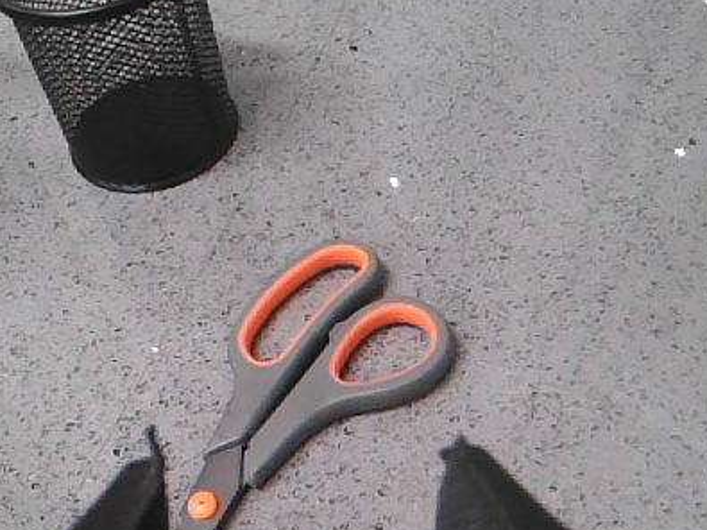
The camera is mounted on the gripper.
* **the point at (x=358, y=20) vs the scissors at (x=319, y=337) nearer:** scissors at (x=319, y=337)
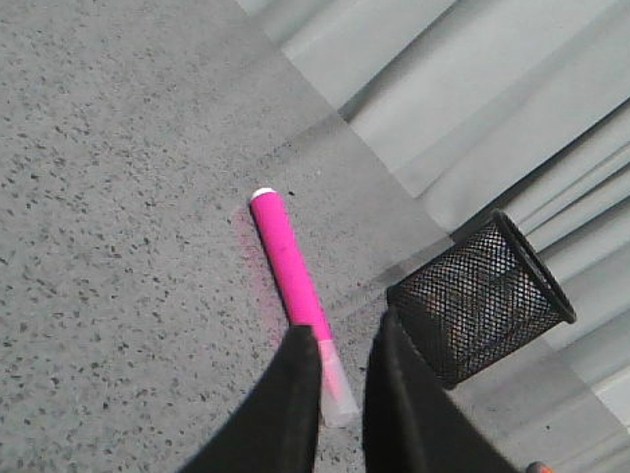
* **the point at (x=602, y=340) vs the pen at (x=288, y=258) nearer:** pen at (x=288, y=258)
